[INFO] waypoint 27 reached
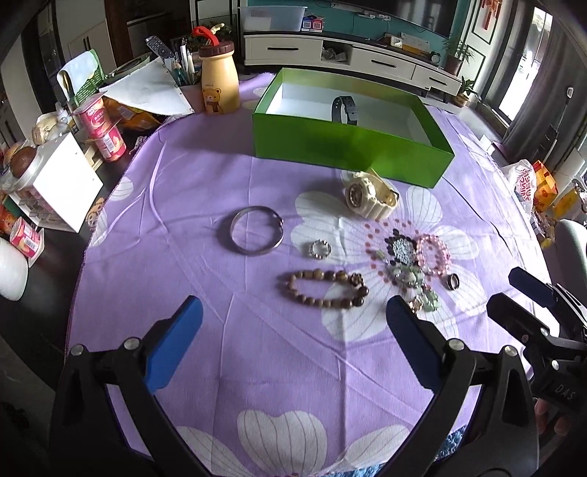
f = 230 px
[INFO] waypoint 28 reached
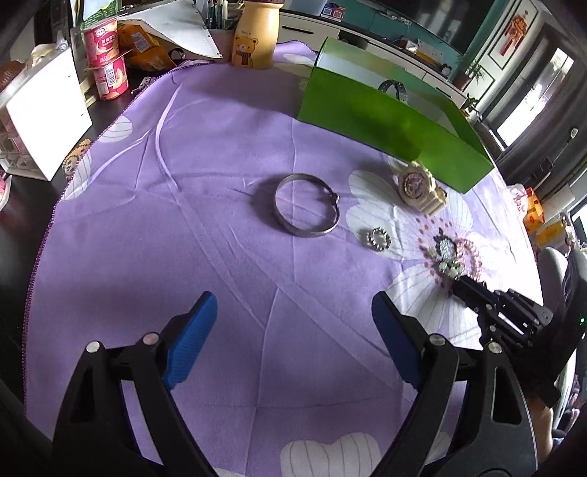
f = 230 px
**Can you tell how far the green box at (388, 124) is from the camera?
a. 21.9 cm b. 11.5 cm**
a

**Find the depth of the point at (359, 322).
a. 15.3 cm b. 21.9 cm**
a

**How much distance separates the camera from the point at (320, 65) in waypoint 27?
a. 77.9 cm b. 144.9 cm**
b

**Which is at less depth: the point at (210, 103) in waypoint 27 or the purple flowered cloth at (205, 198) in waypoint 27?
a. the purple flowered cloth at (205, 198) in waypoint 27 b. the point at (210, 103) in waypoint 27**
a

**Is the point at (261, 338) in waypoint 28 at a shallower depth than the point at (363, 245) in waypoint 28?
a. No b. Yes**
b

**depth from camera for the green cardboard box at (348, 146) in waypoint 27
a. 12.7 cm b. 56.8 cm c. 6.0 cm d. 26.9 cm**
d

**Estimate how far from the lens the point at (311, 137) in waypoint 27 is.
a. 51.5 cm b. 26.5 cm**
b

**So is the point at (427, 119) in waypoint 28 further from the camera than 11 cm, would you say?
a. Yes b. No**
a

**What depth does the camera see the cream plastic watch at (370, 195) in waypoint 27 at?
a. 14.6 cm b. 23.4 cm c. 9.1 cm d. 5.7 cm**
b

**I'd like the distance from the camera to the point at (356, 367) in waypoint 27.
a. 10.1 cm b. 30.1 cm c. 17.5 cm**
c

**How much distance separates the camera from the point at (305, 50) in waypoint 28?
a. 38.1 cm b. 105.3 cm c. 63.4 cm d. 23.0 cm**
a

